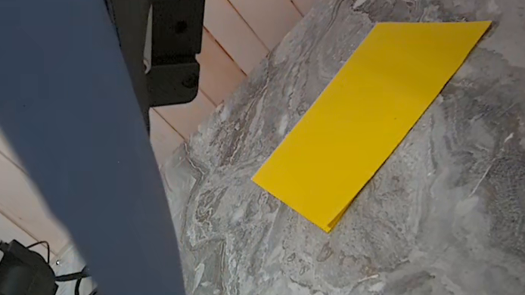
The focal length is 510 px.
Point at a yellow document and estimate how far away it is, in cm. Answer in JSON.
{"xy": [336, 147], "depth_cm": 46.8}
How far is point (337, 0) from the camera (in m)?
0.670
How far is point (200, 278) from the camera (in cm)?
50.8
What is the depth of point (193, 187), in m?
0.649
